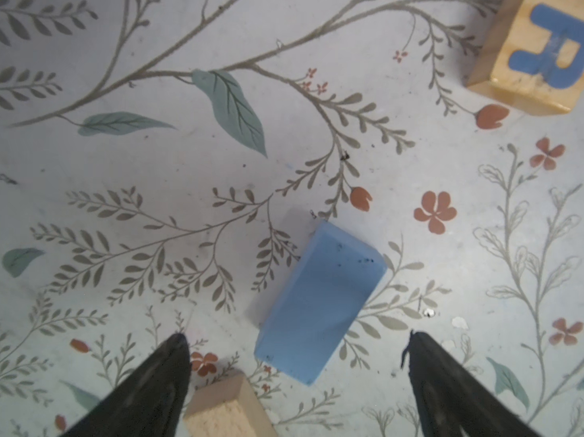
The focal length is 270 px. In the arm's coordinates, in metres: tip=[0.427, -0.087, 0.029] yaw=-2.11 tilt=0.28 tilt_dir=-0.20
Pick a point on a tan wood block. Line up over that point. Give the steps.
Tan wood block: at (226, 411)
Where the gripper would land: (304, 322)
Error right in the image ≈ -0.036 m
Error up in the image ≈ -0.044 m
Image right, in the arm's axes = (cos(yaw), sin(yaw)) = (cos(-2.11), sin(-2.11)) = (-0.513, -0.858)
Image up, in the arm's axes = (-sin(yaw), cos(yaw)) = (0.858, -0.513)
Move = error right × image right + error up × image up = -0.036 × (-0.513, -0.858) + (-0.044) × (0.858, -0.513) = (-0.019, 0.053) m
Goal = tip + move = (0.427, -0.087) + (-0.019, 0.053) = (0.408, -0.034) m
Distance to move = √((-0.019)² + 0.053²) = 0.056 m
Lined up already (within 0.02 m)? 0.056 ≥ 0.02, so no
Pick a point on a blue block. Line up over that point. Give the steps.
Blue block: at (339, 271)
Where the gripper would land: (304, 322)
Error right in the image ≈ 0.014 m
Error up in the image ≈ 0.022 m
Image right, in the arm's axes = (cos(yaw), sin(yaw)) = (cos(-2.11), sin(-2.11)) = (-0.513, -0.858)
Image up, in the arm's axes = (-sin(yaw), cos(yaw)) = (0.858, -0.513)
Move = error right × image right + error up × image up = 0.014 × (-0.513, -0.858) + 0.022 × (0.858, -0.513) = (0.012, -0.023) m
Goal = tip + move = (0.427, -0.087) + (0.012, -0.023) = (0.439, -0.110) m
Distance to move = √(0.012² + (-0.023)²) = 0.026 m
Lined up already (within 0.02 m)? 0.026 ≥ 0.02, so no
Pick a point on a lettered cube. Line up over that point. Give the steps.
Lettered cube: at (549, 34)
Where the gripper would land: (304, 322)
Error right in the image ≈ 0.078 m
Error up in the image ≈ 0.098 m
Image right, in the arm's axes = (cos(yaw), sin(yaw)) = (cos(-2.11), sin(-2.11)) = (-0.513, -0.858)
Image up, in the arm's axes = (-sin(yaw), cos(yaw)) = (0.858, -0.513)
Move = error right × image right + error up × image up = 0.078 × (-0.513, -0.858) + 0.098 × (0.858, -0.513) = (0.044, -0.117) m
Goal = tip + move = (0.427, -0.087) + (0.044, -0.117) = (0.471, -0.204) m
Distance to move = √(0.044² + (-0.117)²) = 0.125 m
Lined up already (within 0.02 m)? 0.125 ≥ 0.02, so no
